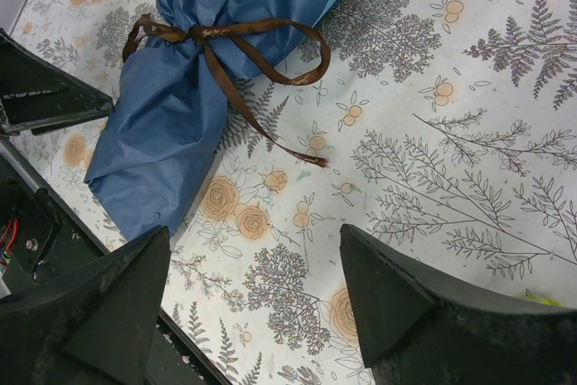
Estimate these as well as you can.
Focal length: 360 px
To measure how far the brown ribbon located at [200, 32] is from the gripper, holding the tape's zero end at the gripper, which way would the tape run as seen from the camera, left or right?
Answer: Left
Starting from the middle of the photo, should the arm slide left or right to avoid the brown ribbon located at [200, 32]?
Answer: Right
